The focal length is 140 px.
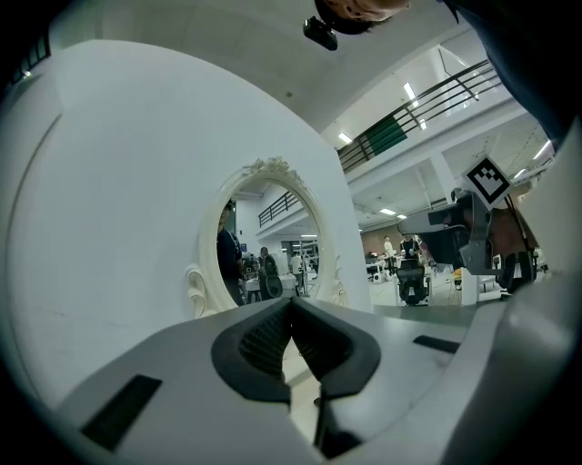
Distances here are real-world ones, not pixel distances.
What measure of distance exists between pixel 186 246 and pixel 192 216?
0.330 feet

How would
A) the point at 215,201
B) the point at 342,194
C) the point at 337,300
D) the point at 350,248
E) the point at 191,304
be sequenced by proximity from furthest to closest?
the point at 342,194 → the point at 350,248 → the point at 337,300 → the point at 215,201 → the point at 191,304

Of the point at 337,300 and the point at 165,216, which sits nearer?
the point at 165,216

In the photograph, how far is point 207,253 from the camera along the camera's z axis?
36.3cm

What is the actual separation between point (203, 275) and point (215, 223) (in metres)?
0.160

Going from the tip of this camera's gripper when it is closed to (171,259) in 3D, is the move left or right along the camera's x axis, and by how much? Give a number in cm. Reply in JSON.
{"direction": "left", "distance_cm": 35.9}

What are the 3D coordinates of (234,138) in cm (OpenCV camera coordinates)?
(-27.4, -45.0, 57.5)

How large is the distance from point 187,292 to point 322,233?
0.599m

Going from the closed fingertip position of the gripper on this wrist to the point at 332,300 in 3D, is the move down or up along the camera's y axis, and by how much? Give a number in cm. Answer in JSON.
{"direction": "down", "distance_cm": 27.1}

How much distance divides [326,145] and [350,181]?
267.6 cm

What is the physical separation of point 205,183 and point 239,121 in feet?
1.585

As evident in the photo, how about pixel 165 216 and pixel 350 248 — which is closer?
pixel 165 216

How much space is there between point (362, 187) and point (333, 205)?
114.17 inches

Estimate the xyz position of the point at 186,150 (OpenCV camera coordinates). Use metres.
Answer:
(-0.416, -0.322, 0.431)

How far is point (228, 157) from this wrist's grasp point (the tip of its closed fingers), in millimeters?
621

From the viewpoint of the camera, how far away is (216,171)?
483 millimetres

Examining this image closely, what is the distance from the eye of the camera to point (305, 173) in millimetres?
803

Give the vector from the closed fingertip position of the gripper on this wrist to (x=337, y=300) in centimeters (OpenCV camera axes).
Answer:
(22.0, 28.4, 48.1)

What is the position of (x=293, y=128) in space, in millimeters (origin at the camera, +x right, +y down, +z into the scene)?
(27, -794, 931)

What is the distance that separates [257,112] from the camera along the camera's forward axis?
0.750 metres

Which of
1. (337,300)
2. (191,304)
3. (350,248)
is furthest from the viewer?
(350,248)

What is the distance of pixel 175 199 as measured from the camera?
0.375 meters

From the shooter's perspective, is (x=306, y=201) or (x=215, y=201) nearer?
(x=215, y=201)

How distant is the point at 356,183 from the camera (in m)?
3.335

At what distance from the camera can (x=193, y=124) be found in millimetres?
469

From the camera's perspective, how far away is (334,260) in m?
0.646

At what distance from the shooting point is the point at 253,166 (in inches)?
21.81
